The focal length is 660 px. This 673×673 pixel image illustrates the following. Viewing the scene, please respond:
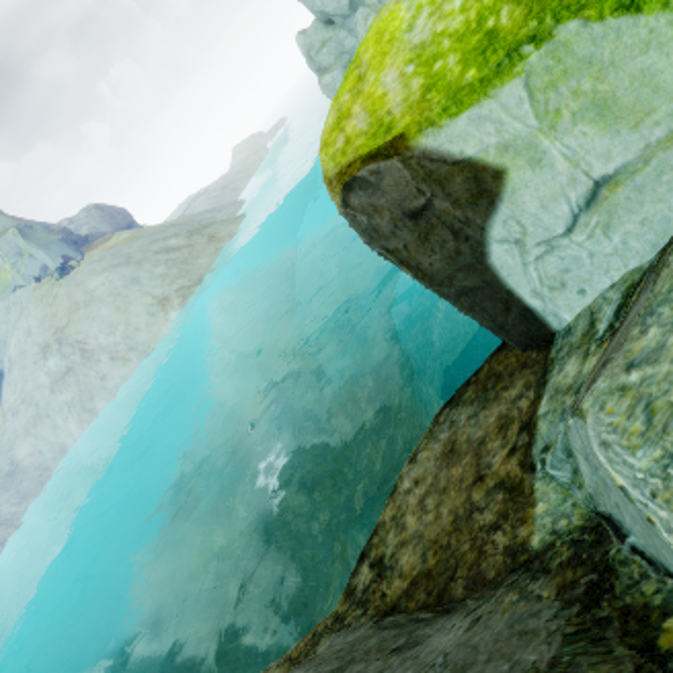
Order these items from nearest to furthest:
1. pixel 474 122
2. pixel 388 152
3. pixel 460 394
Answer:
pixel 474 122 < pixel 388 152 < pixel 460 394

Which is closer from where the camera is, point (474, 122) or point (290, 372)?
point (474, 122)

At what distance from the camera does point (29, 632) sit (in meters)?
26.9

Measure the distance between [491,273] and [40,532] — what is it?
3736cm

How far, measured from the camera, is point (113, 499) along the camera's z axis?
3253cm

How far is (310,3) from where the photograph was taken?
41.8 m

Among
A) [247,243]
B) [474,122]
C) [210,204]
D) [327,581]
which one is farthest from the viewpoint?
[210,204]

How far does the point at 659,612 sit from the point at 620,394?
0.64 m

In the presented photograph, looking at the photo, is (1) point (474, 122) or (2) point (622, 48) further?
(1) point (474, 122)

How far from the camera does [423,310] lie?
1512cm

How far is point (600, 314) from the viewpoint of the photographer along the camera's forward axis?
288cm

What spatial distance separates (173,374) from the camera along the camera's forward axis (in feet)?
131

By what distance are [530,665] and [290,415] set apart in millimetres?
26539

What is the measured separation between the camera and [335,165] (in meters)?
3.58

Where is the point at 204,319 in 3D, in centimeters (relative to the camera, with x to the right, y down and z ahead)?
(-717, -70, 4009)

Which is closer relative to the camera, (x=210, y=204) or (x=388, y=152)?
(x=388, y=152)

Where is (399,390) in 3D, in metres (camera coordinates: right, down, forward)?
(1.92, 1.64, 19.04)

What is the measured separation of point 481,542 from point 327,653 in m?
0.93

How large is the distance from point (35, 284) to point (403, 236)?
4976 centimetres

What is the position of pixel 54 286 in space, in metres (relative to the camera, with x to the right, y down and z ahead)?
(-17.68, -2.78, 47.48)

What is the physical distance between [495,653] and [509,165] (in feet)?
6.66

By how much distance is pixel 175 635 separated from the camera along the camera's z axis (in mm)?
24689

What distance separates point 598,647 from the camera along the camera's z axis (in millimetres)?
1546
